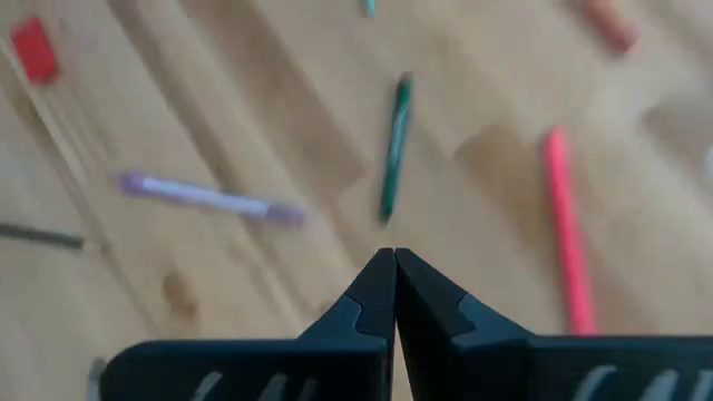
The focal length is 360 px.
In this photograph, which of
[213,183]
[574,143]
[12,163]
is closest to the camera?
[574,143]

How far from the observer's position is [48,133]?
10.31 inches

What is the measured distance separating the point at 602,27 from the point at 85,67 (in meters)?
0.346

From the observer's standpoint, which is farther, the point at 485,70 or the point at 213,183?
the point at 213,183

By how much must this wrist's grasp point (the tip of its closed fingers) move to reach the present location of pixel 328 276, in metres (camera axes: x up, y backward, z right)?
(-0.028, -0.113, -0.033)

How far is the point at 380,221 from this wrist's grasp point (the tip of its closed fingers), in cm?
11.0

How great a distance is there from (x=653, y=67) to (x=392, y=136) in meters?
0.151

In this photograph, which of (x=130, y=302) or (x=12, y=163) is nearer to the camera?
(x=130, y=302)

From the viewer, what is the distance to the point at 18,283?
10.09 inches

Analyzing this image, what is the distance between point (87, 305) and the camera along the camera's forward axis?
0.246m

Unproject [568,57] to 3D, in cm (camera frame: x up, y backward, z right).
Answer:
(8.4, -20.9, 11.9)

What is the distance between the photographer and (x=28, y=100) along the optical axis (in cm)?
26.7

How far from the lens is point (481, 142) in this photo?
0.699ft

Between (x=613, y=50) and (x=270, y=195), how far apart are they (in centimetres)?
22.1

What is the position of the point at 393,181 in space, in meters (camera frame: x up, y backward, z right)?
(0.012, -0.219, 0.018)

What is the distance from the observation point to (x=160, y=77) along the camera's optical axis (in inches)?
9.85

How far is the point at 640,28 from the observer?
8.01 inches

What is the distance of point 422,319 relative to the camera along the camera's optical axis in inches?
2.89

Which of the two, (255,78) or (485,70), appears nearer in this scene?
(485,70)

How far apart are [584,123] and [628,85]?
0.032 m

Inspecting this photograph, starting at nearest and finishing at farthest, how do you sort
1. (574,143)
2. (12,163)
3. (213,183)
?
(574,143) < (213,183) < (12,163)

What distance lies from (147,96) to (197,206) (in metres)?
0.088

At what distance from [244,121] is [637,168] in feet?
0.776

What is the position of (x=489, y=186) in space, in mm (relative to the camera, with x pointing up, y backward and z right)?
(8, -211, 73)

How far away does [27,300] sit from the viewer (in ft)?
0.834

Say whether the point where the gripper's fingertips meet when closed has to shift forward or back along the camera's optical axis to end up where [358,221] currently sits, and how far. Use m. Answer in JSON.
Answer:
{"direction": "forward", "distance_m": 0.112}

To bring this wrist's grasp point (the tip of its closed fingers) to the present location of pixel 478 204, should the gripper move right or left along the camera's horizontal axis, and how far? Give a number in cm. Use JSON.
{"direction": "right", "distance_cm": 5.6}
